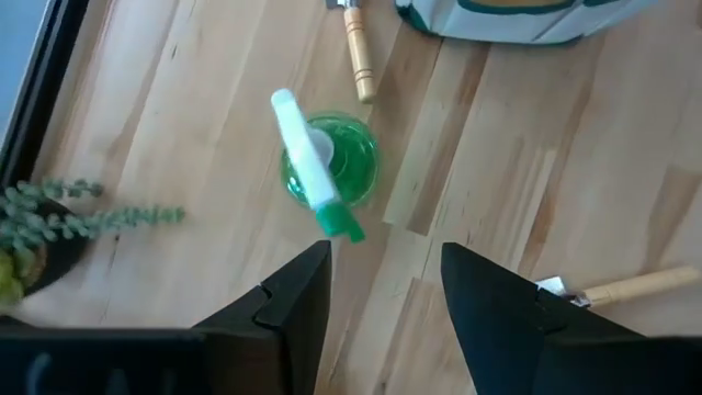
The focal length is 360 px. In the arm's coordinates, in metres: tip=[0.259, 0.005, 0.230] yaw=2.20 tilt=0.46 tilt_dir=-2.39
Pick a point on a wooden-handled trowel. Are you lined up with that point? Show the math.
Wooden-handled trowel: at (362, 71)
Spot straight below the gripper: (380, 248)
Gap right in the picture ≈ -0.016 m
Gap up in the picture ≈ 0.169 m
Picture right, in the arm's axes = (cos(yaw), sin(yaw)) = (cos(2.20), sin(2.20)) = (-0.589, 0.808)
Picture up, in the arm's axes = (-sin(yaw), cos(yaw)) = (-0.808, -0.589)
Move = gap right * picture right + gap up * picture up = -0.016 * (-0.589, 0.808) + 0.169 * (-0.808, -0.589) = (-0.127, -0.112) m
New position = tip + move = (0.259, 0.005) + (-0.127, -0.112) = (0.132, -0.107) m
Distance to move = sqrt((-0.127)^2 + (-0.112)^2) = 0.169 m
Lined up (within 0.02 m)? 0.169 >= 0.02, so no
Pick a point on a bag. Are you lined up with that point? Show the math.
Bag: at (502, 21)
Spot straight below the gripper: (380, 248)
Gap right in the picture ≈ 0.092 m
Gap up in the picture ≈ 0.168 m
Picture right, in the arm's axes = (cos(yaw), sin(yaw)) = (cos(2.20), sin(2.20)) = (-0.589, 0.808)
Picture up, in the arm's axes = (-sin(yaw), cos(yaw)) = (-0.808, -0.589)
Move = gap right * picture right + gap up * picture up = 0.092 * (-0.589, 0.808) + 0.168 * (-0.808, -0.589) = (-0.190, -0.025) m
New position = tip + move = (0.259, 0.005) + (-0.190, -0.025) = (0.069, -0.020) m
Distance to move = sqrt((-0.190)^2 + (-0.025)^2) = 0.192 m
Lined up (within 0.02 m)? 0.192 >= 0.02, so no
